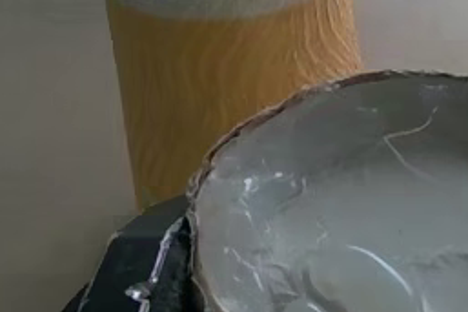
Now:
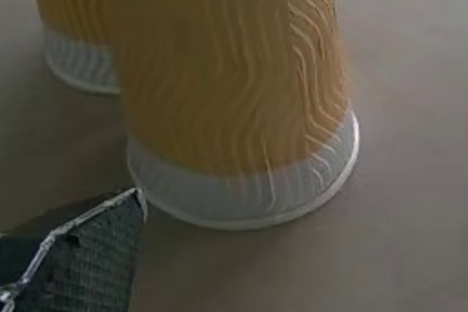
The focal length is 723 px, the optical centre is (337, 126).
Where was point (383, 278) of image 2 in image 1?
out of view
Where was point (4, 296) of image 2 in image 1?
on the gripper
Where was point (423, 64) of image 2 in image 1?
out of view
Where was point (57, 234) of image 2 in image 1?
on the gripper
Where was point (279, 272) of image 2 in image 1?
out of view
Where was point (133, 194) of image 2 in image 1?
on the gripper
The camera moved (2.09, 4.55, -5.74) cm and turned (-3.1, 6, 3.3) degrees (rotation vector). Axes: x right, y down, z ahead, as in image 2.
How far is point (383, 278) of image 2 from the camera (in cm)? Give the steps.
In image 1: out of view, so can't triangulate
Depth ≈ 18.0 cm
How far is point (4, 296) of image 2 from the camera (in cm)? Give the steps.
In image 1: it moves with the camera, so can't triangulate
Depth ≈ 6.8 cm
